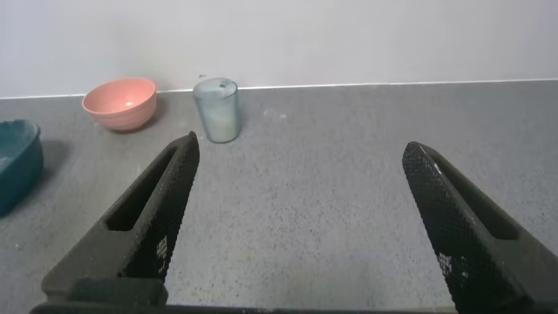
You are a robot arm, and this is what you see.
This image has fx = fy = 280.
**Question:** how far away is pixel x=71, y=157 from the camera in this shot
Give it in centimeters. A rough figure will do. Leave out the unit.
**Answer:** 56

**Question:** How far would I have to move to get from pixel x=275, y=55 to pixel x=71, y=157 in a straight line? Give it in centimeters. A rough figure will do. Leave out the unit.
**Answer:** 50

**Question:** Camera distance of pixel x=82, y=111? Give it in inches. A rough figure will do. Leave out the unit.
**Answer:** 27

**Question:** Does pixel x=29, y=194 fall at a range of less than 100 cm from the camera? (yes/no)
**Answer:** yes

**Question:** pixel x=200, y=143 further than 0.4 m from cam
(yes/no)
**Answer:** yes

